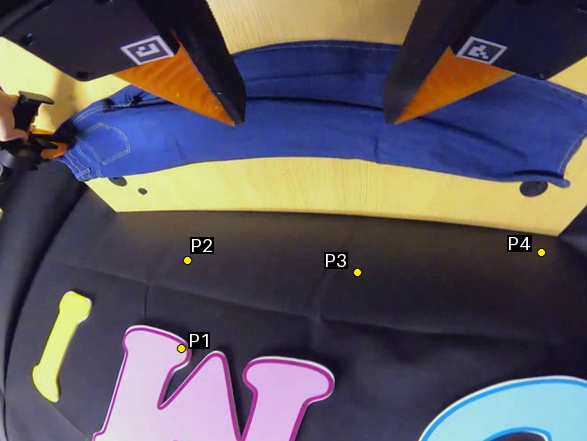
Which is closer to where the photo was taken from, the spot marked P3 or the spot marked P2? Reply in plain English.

Comparing the spot marked P3 with the spot marked P2, the nearer to the camera is the spot marked P3.

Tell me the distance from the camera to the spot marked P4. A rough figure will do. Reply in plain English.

Measured from the camera, the spot marked P4 is 39 cm away.

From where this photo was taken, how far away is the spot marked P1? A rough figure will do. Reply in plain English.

The distance between the lens and the spot marked P1 is 38 cm.

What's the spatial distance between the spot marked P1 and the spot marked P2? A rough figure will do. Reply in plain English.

The actual distance between the spot marked P1 and the spot marked P2 is close to 20 cm.

